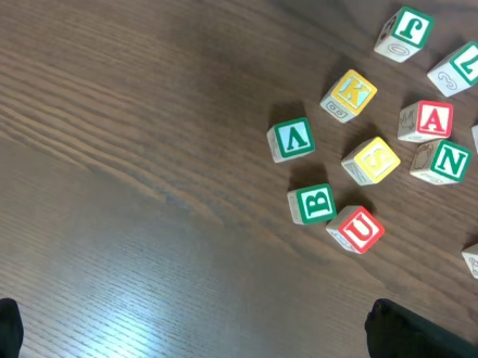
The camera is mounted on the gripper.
Operator: How far would my fingertips travel in a straight line to get to the red-bordered cube at (355, 228) (mm)?
Robot: Measured at the fingertips, my distance to the red-bordered cube at (355, 228) is 248 millimeters.
Operator: How far would my fingertips travel in a straight line to get to the wooden block at (462, 69) (mm)?
Robot: Measured at the fingertips, my distance to the wooden block at (462, 69) is 346 millimeters.
